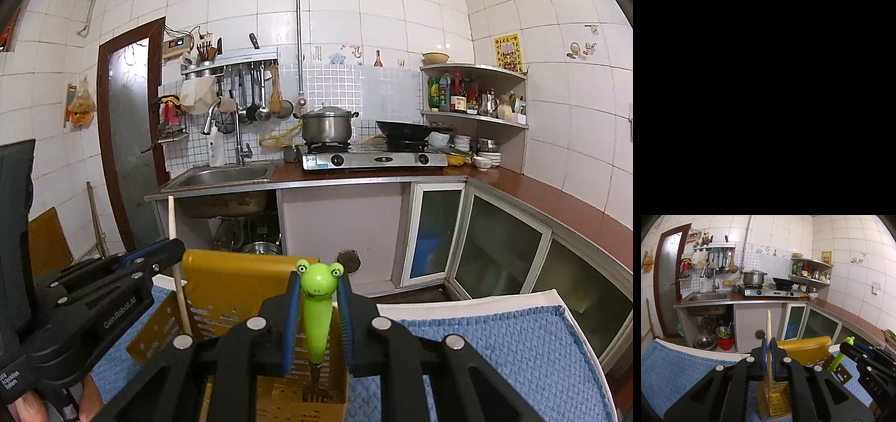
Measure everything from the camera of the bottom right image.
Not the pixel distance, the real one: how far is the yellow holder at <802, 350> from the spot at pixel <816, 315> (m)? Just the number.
1.134
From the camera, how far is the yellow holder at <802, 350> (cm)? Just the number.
12.9
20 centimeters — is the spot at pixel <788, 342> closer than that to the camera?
Yes
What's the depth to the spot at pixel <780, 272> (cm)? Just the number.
153.1
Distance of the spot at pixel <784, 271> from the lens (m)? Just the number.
1.549
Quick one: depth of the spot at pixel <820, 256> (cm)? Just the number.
143.6
